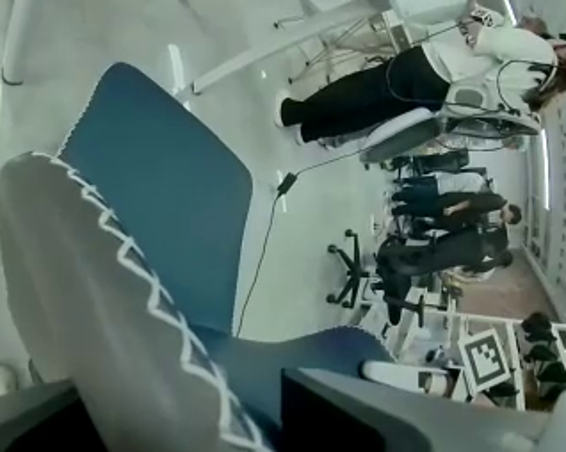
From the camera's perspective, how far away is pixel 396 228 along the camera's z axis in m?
4.18

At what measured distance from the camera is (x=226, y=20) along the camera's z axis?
3.904 ft

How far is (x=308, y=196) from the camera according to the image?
1.81 m

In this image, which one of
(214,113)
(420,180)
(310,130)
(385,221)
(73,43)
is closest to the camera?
(73,43)

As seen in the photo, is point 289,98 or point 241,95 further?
point 289,98

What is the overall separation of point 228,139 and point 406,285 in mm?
1707

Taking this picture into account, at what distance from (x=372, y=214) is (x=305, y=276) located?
1.66 meters

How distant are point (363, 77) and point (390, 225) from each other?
9.440ft

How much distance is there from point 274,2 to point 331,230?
167.7 cm

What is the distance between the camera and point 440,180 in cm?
416.7

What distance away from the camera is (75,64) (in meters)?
0.59

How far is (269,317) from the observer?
144.1 centimetres

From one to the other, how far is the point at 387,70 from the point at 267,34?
74.7cm

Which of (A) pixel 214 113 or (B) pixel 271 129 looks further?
(B) pixel 271 129

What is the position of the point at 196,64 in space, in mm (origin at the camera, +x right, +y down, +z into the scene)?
(-324, -694, 1015)

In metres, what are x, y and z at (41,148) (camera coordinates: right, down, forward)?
(-0.631, -0.232, 0.521)

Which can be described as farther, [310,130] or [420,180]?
[420,180]

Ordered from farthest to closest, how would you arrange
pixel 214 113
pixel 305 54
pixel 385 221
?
pixel 385 221, pixel 305 54, pixel 214 113

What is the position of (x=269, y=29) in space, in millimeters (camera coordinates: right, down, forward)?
(-11, -1223, 1519)

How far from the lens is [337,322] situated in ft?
7.49

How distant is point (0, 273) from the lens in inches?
16.68

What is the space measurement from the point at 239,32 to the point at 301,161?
2.723ft

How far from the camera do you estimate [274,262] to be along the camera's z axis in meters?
1.48
